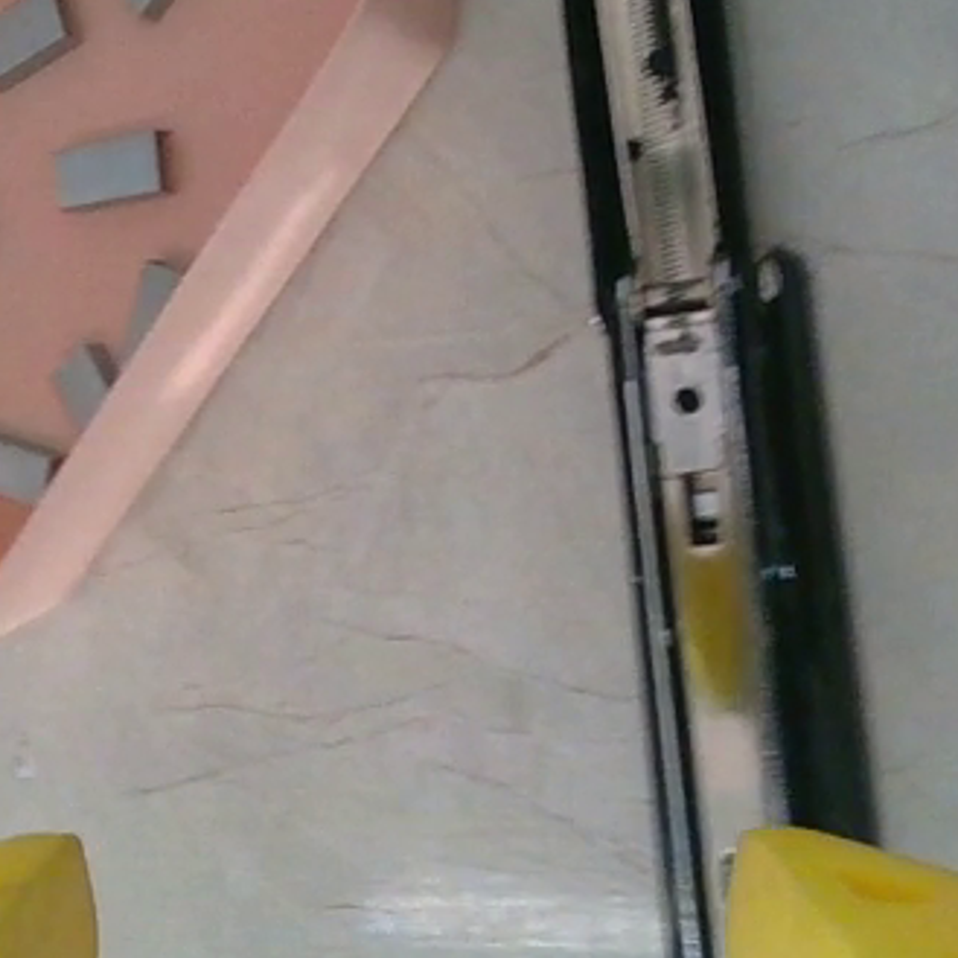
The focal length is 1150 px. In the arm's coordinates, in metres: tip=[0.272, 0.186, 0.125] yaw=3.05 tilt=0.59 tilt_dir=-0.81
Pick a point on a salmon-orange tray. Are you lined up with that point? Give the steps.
Salmon-orange tray: at (382, 39)
Spot straight below the gripper: (667, 650)
Error right in the image ≈ -0.047 m
Error up in the image ≈ 0.095 m
Image right, in the arm's axes = (cos(yaw), sin(yaw)) = (cos(3.05), sin(3.05)) = (-0.996, 0.091)
Image up, in the arm's axes = (-sin(yaw), cos(yaw)) = (-0.091, -0.996)
Move = error right · image right + error up · image up = -0.047 · (-0.996, 0.091) + 0.095 · (-0.091, -0.996) = (0.038, -0.099) m
Goal = tip + move = (0.272, 0.186) + (0.038, -0.099) = (0.310, 0.087) m
Distance to move = √(0.038² + (-0.099)²) = 0.106 m
Lined up (within 0.02 m)? 0.106 ≥ 0.02, so no
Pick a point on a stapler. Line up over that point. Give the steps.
Stapler: at (706, 487)
Spot straight below the gripper: (667, 650)
Error right in the image ≈ 0.006 m
Error up in the image ≈ 0.025 m
Image right, in the arm's axes = (cos(yaw), sin(yaw)) = (cos(3.05), sin(3.05)) = (-0.996, 0.091)
Image up, in the arm's axes = (-sin(yaw), cos(yaw)) = (-0.091, -0.996)
Move = error right · image right + error up · image up = 0.006 · (-0.996, 0.091) + 0.025 · (-0.091, -0.996) = (-0.008, -0.024) m
Goal = tip + move = (0.272, 0.186) + (-0.008, -0.024) = (0.264, 0.162) m
Distance to move = √((-0.008)² + (-0.024)²) = 0.025 m
Lined up already (within 0.02 m)? 0.025 ≥ 0.02, so no
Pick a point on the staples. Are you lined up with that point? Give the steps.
Staples: at (106, 170)
Spot straight below the gripper: (667, 650)
Error right in the image ≈ -0.122 m
Error up in the image ≈ 0.084 m
Image right, in the arm's axes = (cos(yaw), sin(yaw)) = (cos(3.05), sin(3.05)) = (-0.996, 0.091)
Image up, in the arm's axes = (-sin(yaw), cos(yaw)) = (-0.091, -0.996)
Move = error right · image right + error up · image up = -0.122 · (-0.996, 0.091) + 0.084 · (-0.091, -0.996) = (0.114, -0.095) m
Goal = tip + move = (0.272, 0.186) + (0.114, -0.095) = (0.386, 0.091) m
Distance to move = √(0.114² + (-0.095)²) = 0.148 m
Lined up (within 0.02 m)? 0.148 ≥ 0.02, so no
